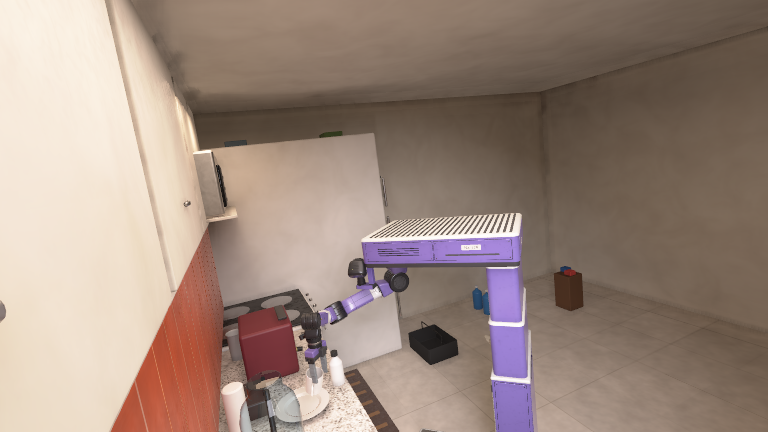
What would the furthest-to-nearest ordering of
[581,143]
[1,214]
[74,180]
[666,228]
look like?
[581,143], [666,228], [74,180], [1,214]

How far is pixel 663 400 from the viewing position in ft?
8.90

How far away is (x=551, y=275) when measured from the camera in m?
5.48

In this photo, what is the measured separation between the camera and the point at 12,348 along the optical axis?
27.8cm

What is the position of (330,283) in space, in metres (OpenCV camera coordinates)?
(-0.520, 0.656, 3.543)

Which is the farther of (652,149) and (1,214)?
(652,149)

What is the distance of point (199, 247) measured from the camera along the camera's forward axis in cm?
216.8

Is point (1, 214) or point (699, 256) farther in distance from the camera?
point (699, 256)

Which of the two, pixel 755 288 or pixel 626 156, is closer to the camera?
pixel 755 288

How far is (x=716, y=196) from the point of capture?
3.54 metres

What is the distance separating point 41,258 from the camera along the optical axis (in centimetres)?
34.1

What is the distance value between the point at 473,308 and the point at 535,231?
1630 millimetres

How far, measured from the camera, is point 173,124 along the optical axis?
5.047 ft

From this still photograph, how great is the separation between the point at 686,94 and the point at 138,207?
4686 millimetres

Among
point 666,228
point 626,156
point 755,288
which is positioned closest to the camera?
point 755,288

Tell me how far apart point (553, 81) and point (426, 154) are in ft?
5.81

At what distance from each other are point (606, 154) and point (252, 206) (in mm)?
4152

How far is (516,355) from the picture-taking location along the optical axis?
1.66 m

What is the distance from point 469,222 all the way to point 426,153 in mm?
2817

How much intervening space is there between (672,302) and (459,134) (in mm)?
3103

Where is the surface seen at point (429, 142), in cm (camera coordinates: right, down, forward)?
(57.4, -92.7, 459.6)

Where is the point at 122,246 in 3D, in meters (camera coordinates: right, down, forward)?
(-0.415, 0.048, 0.579)

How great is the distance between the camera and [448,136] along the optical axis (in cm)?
469.6
